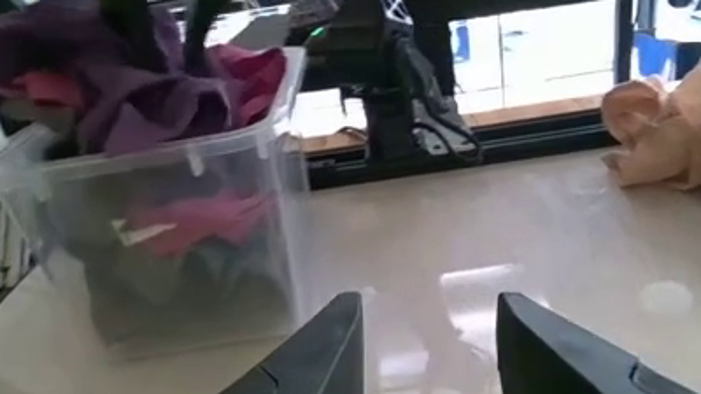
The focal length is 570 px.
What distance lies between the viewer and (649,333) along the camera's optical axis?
32.6 cm

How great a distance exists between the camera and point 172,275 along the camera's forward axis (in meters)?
0.386

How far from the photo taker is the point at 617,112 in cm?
47.6

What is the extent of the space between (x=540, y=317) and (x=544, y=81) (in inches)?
133.01

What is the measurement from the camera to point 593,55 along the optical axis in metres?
3.142

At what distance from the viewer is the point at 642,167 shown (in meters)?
0.471

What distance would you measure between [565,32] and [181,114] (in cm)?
317.3

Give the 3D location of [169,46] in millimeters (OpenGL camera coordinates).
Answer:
(-115, 96, -371)

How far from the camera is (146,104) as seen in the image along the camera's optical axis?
0.350 m

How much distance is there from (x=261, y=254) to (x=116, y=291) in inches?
4.02

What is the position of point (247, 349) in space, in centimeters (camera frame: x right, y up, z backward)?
(-6.8, -10.2, -37.9)

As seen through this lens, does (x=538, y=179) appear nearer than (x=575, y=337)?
No

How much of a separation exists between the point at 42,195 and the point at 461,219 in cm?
31.4

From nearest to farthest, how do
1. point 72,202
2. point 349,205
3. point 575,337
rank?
point 575,337, point 72,202, point 349,205

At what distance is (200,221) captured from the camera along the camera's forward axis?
1.200 feet

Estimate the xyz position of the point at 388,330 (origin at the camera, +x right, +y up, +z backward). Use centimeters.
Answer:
(2.5, -8.8, -37.3)

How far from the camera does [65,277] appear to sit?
14.90 inches

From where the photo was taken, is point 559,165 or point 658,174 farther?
point 559,165

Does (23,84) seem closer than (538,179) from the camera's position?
Yes

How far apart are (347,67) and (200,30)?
0.194m

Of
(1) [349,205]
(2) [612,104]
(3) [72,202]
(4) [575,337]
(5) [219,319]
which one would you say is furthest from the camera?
(1) [349,205]

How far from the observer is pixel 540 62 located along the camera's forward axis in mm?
3190

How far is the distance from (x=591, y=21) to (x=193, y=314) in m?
3.185
